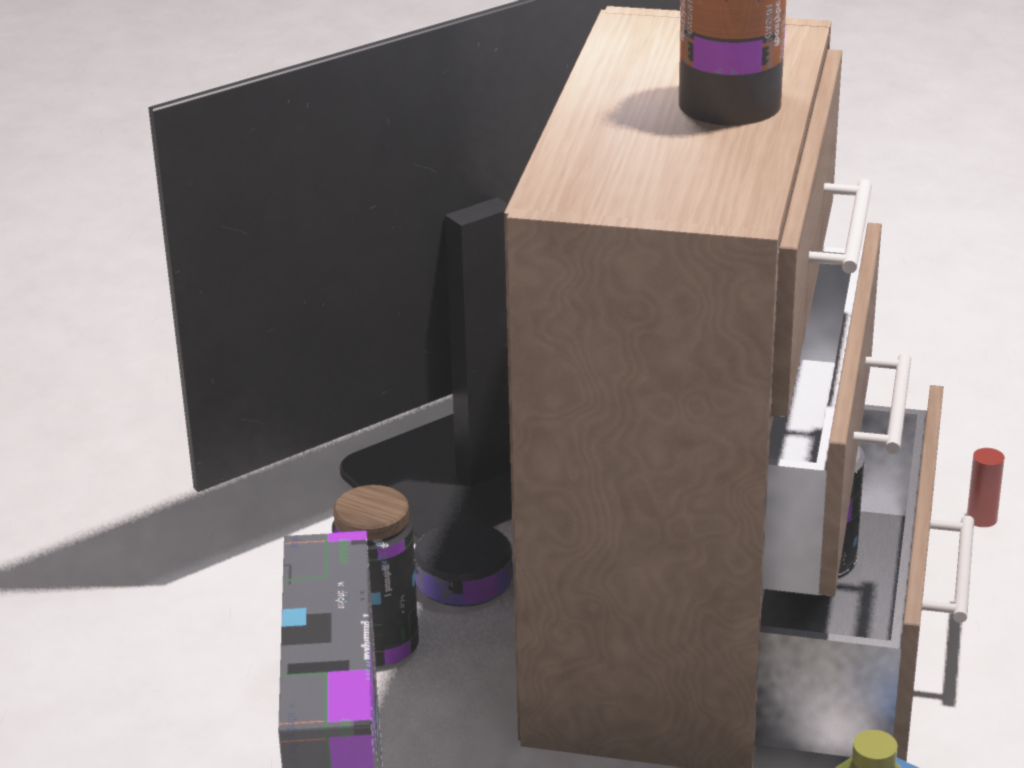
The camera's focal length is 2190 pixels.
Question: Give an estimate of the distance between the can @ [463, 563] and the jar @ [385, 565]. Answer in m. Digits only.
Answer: 0.13

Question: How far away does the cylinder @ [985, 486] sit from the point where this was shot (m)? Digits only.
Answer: 1.94

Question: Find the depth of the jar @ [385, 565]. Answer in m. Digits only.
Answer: 1.75

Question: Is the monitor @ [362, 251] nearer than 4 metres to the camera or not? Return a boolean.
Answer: true

